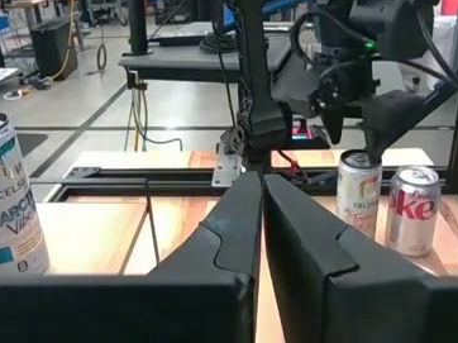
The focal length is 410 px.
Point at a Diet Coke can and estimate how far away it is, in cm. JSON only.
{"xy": [410, 210], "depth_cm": 56.3}
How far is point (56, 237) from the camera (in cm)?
44.4
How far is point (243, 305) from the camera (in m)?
0.035
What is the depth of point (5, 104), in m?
3.556
